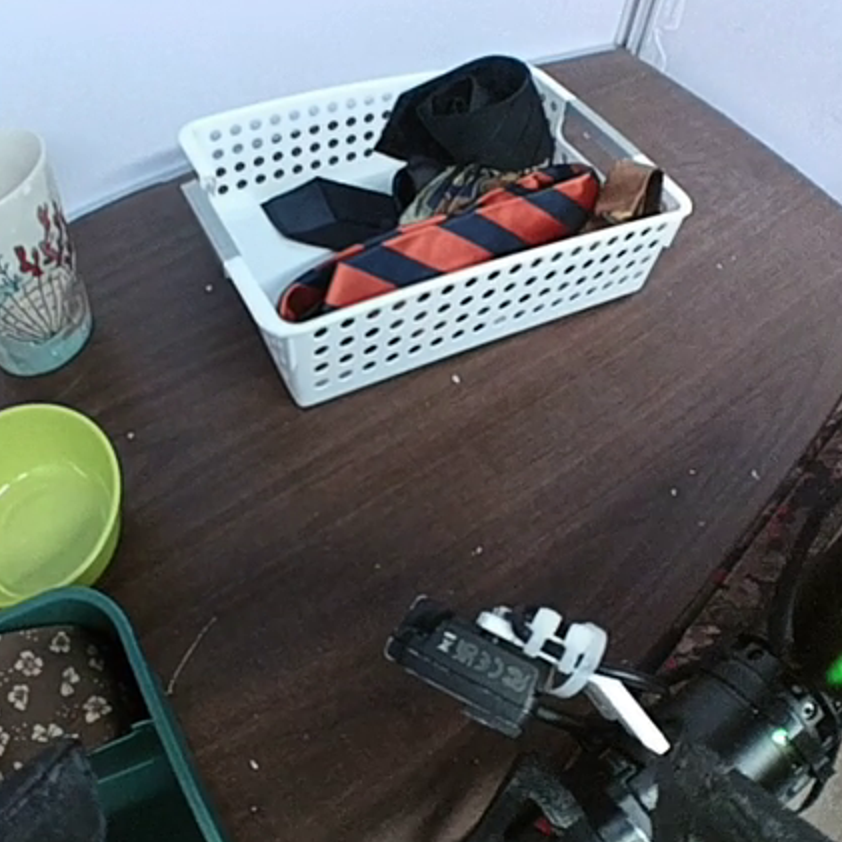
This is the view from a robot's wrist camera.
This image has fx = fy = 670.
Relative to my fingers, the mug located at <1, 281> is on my left.
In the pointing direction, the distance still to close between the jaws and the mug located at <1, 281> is 10.4 inches.
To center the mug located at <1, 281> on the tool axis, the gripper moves 8.1 inches to the left and 1.3 inches up.
